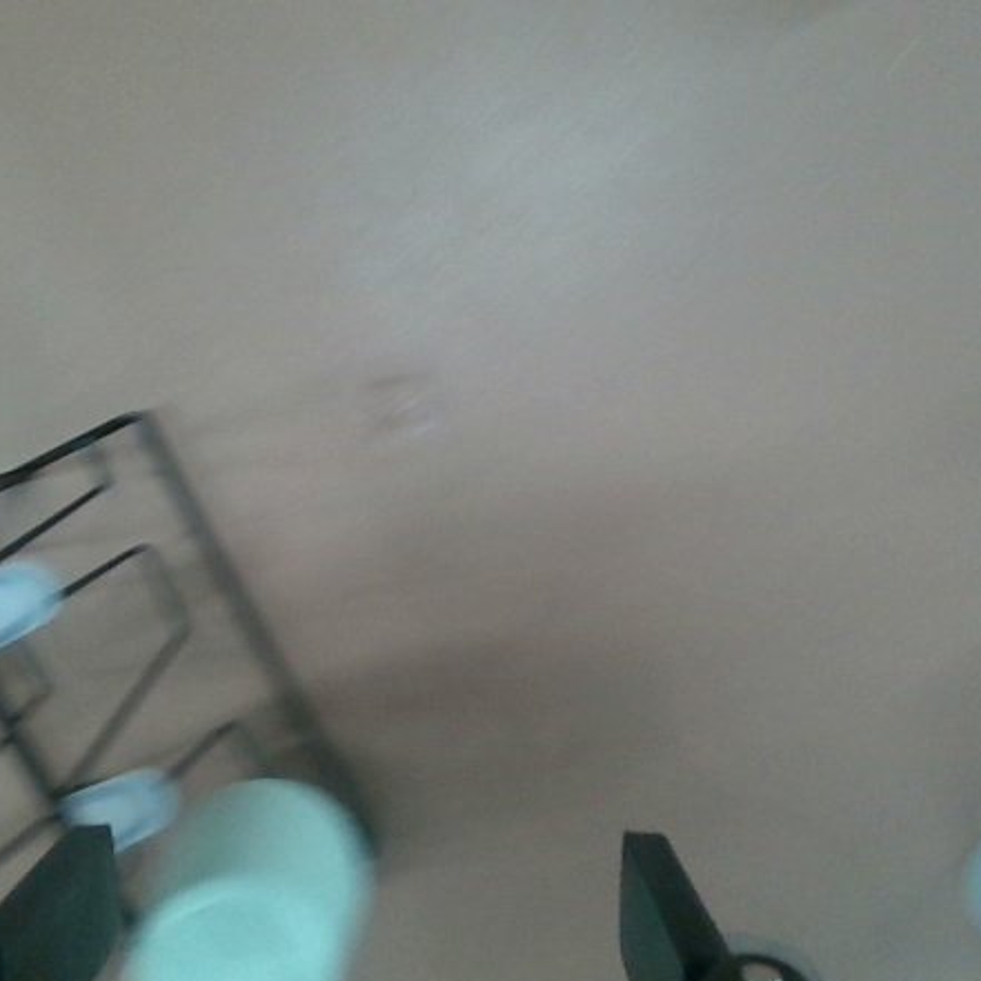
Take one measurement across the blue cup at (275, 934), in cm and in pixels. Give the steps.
Actual size ≈ 6.2 cm
Endpoints: (152, 893), (348, 958)
Size in the image = √((348 − 152)² + (958 − 893)²) = 206 px
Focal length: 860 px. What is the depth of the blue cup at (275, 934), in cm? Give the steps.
Distance from the camera = focal length × actual size ÷ size in the image = 860 × 6.2 ÷ 206 = 25.9 cm
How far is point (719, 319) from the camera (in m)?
0.35
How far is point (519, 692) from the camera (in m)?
0.39
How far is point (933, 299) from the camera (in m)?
0.34
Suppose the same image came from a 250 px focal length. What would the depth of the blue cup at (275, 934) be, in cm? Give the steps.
Distance from the camera = focal length × actual size ÷ size in the image = 250 × 6.2 ÷ 206 = 7.5 cm
